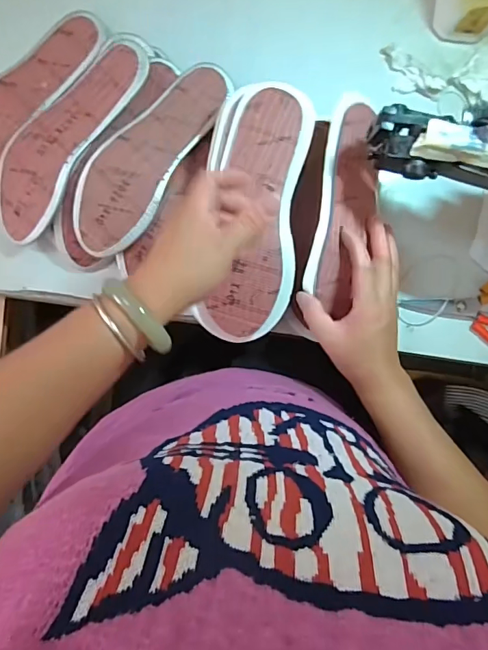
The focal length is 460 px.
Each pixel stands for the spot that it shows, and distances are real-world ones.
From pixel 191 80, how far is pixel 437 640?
0.530 meters

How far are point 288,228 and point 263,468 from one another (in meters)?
0.262

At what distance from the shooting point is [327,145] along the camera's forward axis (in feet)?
1.480

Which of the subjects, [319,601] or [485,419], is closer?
[319,601]

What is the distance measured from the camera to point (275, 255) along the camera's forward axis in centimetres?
44.3

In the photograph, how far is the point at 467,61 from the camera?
0.504 meters

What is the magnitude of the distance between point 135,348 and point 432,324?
375 millimetres

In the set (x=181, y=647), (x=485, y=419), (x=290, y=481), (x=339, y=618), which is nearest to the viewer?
(x=181, y=647)

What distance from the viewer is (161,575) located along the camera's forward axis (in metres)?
0.175

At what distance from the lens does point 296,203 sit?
0.455 metres

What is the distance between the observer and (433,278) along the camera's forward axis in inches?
21.50

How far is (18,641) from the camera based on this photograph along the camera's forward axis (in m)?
0.155

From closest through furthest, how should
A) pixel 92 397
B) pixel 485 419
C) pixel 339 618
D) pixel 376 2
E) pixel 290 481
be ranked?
pixel 339 618
pixel 290 481
pixel 92 397
pixel 376 2
pixel 485 419

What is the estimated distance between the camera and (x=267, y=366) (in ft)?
1.808

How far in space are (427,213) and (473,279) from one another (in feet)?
0.320

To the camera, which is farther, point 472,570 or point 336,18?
point 336,18

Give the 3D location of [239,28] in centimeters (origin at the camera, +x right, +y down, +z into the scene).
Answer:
(-0.5, -36.0, 54.3)

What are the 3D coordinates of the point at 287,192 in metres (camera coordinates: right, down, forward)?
(0.044, -0.132, 0.449)

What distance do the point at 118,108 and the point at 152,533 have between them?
17.61 inches

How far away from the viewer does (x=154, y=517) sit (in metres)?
0.190

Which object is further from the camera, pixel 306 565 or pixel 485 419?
pixel 485 419

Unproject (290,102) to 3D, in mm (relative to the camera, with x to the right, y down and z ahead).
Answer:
(47, -224, 451)

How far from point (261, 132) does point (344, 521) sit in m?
0.367
